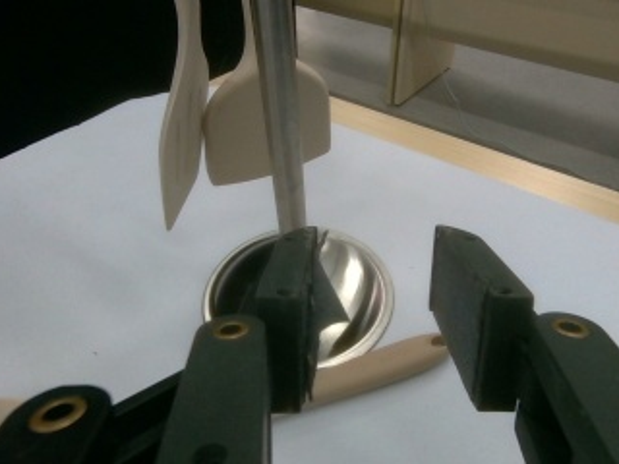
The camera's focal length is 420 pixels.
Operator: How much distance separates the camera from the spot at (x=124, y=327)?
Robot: Close to 31.4 cm.
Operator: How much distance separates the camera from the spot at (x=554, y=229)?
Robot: Close to 37.0 cm.
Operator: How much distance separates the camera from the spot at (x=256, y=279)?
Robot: Close to 33.7 cm.
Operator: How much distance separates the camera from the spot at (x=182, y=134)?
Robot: Close to 21.9 cm.
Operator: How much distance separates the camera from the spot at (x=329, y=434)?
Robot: Close to 24.9 cm.
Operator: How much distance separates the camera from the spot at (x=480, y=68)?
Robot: Close to 197.2 cm.
